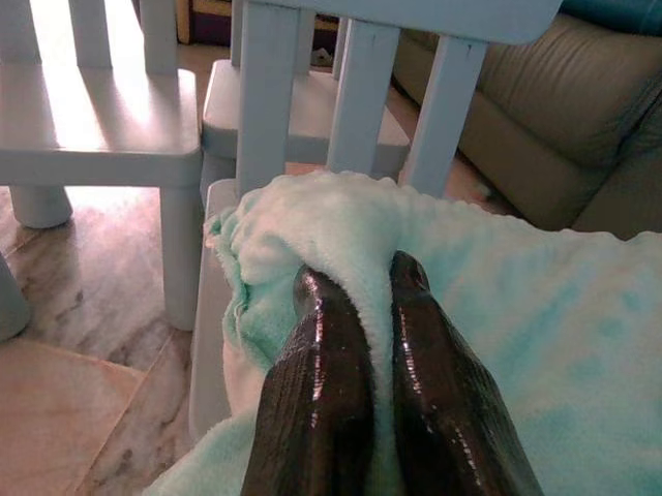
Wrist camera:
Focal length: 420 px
**For this image, determine the depth of pixel (173,344). Roughly is fine.**
66 centimetres

**Pixel (428,113) is how far from the camera? Roughly is fine.**
42 centimetres

**I need to know: is pixel (418,246) over 30 centimetres from the camera?**
no

**Pixel (520,86) or pixel (157,156): which one is nearer the camera?**
pixel (157,156)

**Tell me the distance between pixel (157,156) and pixel (428,113). Roughly is fine.**
29 centimetres

**Please estimate how far pixel (173,344) lies from pixel (454,367). Roughly is fine.**
67 centimetres

**Pixel (454,367) nearer to the lens than pixel (595,175)?**
yes

